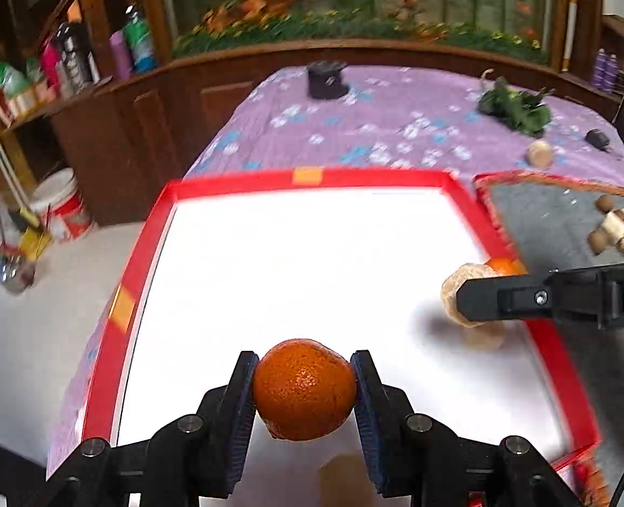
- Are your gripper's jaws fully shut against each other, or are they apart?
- The jaws are apart, with a round orange object between them.
- How far does the spot at 537,222 lie from the point of view of this shot?
- About 10.5 in
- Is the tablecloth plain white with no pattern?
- No, it's purple with flowers.
- What distance separates the chunk at 462,279 from the camera?
- About 5.7 in
- Range to point 541,158?
- About 13.5 in
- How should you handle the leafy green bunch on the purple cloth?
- Gently, without crushing the leaves.
